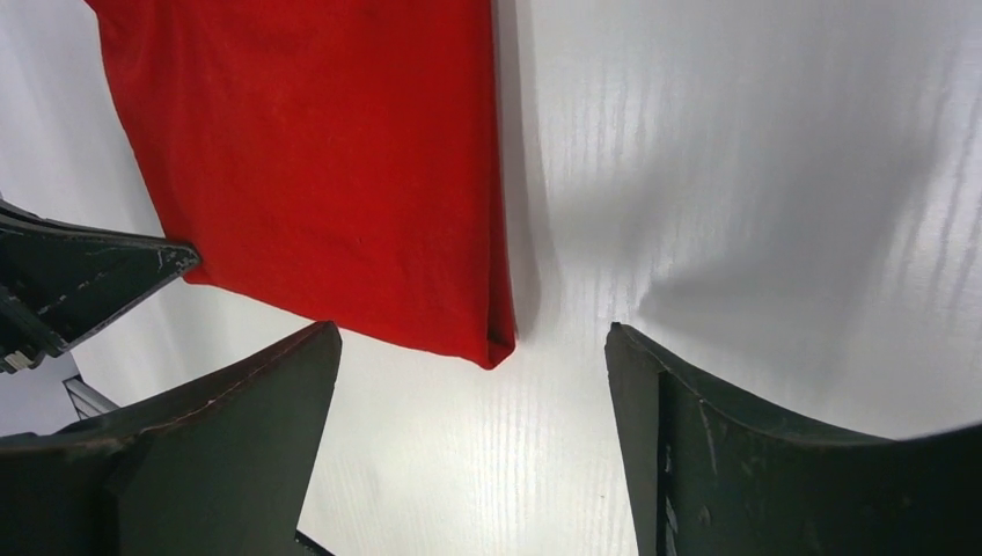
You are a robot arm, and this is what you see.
the red cloth at pixel (305, 107) depth from viewpoint: 0.199 m
the red cloth at pixel (305, 107) lateral displacement: Left by 0.067 m
